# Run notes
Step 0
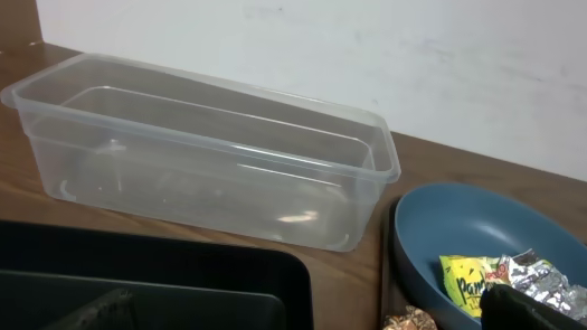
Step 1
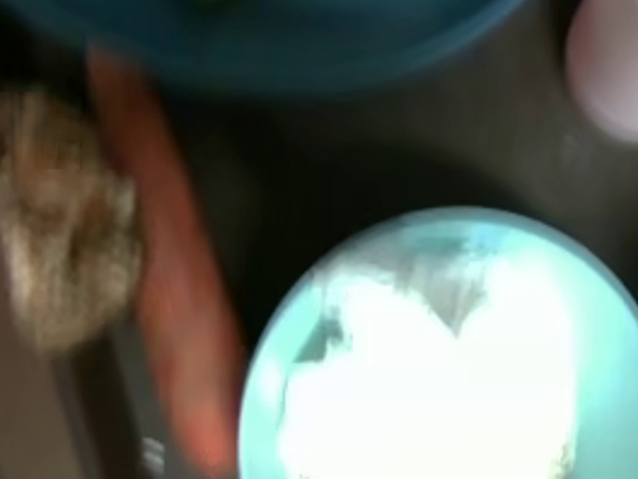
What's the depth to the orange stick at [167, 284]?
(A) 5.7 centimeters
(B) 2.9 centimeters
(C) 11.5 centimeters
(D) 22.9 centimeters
(D)
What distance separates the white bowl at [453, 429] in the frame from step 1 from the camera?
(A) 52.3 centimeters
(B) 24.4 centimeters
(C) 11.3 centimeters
(B)
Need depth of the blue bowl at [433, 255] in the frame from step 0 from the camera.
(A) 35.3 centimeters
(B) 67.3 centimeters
(A)
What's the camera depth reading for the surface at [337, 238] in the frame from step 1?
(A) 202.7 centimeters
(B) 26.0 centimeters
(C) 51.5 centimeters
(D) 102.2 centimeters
(B)
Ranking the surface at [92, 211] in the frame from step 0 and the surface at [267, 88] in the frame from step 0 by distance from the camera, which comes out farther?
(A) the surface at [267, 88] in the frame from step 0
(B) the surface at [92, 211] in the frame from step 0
(A)
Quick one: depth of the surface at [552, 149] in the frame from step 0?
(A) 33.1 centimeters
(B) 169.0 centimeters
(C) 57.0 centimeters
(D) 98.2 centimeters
(C)
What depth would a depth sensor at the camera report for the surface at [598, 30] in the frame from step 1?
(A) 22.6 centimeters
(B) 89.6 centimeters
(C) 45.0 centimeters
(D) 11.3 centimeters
(A)
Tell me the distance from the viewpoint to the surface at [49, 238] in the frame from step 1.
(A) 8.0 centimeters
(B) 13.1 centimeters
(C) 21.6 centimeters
(C)
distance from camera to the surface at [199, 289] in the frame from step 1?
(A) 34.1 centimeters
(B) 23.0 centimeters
(B)
